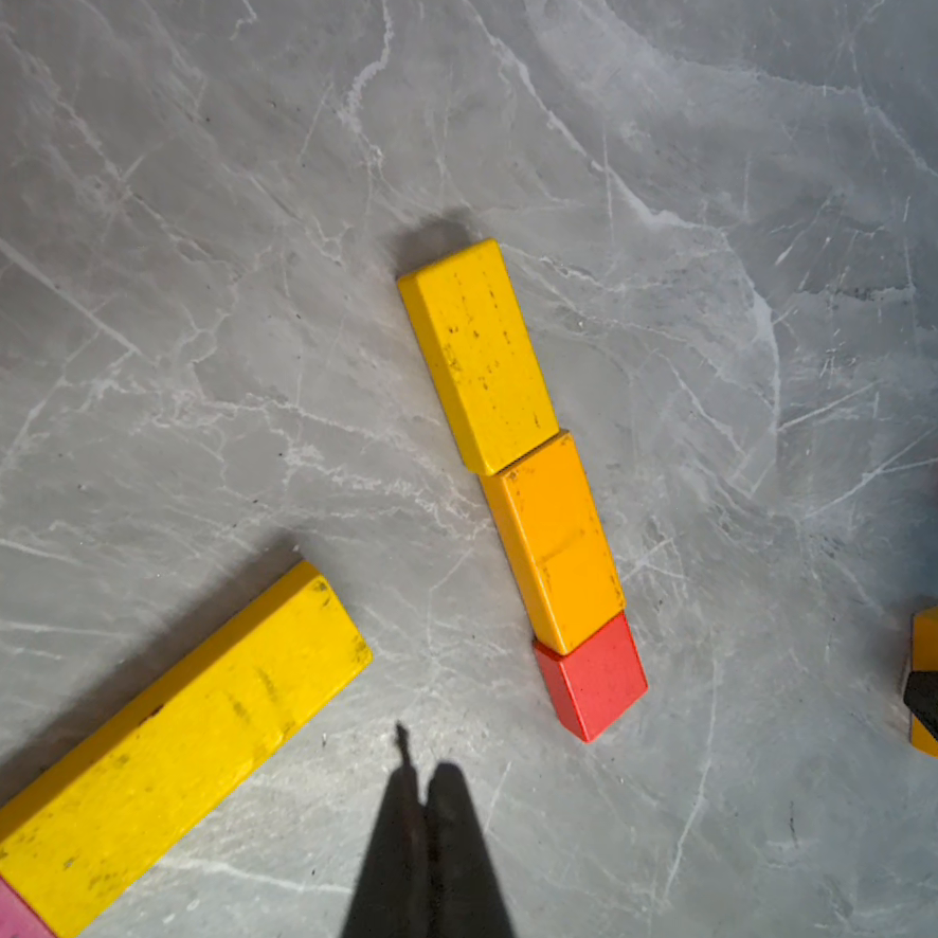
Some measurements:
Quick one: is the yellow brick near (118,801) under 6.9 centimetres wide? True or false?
True

